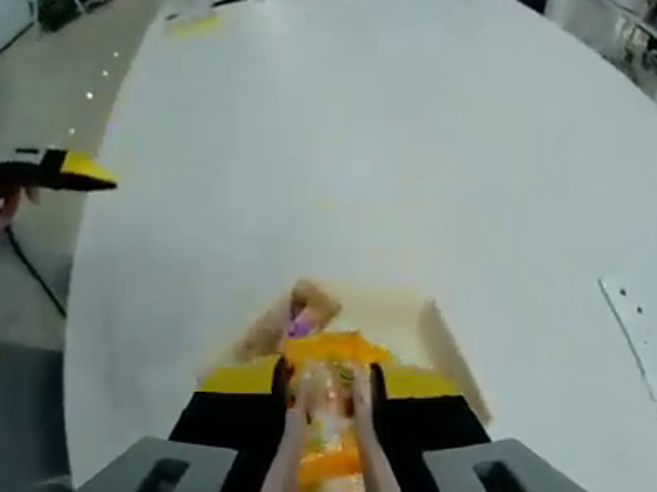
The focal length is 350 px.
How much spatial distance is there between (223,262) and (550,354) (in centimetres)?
33.4

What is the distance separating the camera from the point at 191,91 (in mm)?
520

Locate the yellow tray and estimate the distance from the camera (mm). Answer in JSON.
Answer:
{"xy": [443, 343], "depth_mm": 264}

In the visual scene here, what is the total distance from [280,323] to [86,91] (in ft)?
10.062

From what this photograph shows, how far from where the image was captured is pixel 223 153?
428 mm

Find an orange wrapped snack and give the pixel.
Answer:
(330, 427)

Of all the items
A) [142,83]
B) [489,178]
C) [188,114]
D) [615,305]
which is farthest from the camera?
[142,83]

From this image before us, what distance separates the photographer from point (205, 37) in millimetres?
655

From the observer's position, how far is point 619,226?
1.131 feet

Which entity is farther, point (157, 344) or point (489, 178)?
point (489, 178)

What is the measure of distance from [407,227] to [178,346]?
0.255m

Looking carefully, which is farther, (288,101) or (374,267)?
(288,101)

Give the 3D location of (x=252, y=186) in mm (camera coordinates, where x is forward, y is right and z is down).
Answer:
(394, -88, -68)

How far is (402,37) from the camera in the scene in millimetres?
618

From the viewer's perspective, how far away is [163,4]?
34.30 inches

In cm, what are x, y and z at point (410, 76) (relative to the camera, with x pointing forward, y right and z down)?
(52.4, 13.9, -28.2)

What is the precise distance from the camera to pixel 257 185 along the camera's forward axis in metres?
0.395

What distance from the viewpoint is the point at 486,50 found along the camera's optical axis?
596mm

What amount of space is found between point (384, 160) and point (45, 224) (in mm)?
1824
